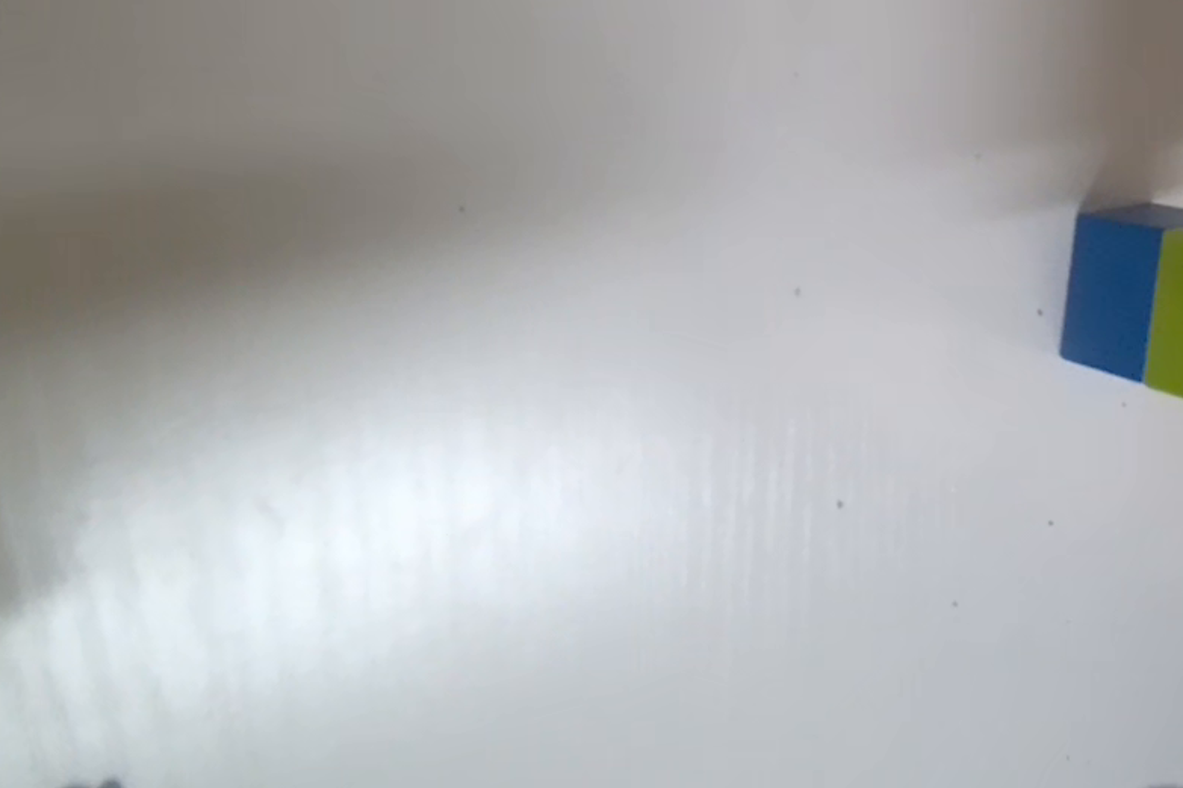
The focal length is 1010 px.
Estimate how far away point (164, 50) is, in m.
0.112
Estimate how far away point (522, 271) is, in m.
0.144
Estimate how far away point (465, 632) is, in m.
0.151
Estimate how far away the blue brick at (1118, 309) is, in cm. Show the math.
Real span ≈ 3.4 cm
Edge pixels: (1101, 368), (1151, 205)
Apparent span = sqrt((1151 - 1101)^2 + (368 - 205)^2) = 170 px
Distance from the camera = focal length * real span / apparent span = 1010 * 3.4 / 170 = 20.2 cm
